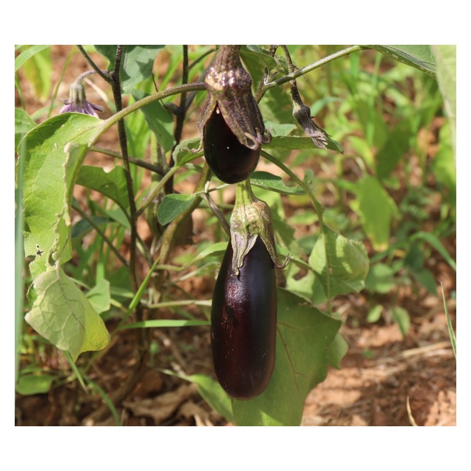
> Depth reading at the green leaf near (52, 183)? Use centimeters.
82.6
> What is the depth value of the surface at (185, 387)? Use centimeters.
116.0
> The thin twig near (179, 118) closer than 43 cm to the lens? Write 1 for yes and 0 for no.
0
> What depth would a depth sensor at the camera report for the plant stem near (125, 162)? Use centimeters.
89.4
> I want to know how far the dark purple eggplant near (245, 322) is from the camera. Use centimeters.
82.6
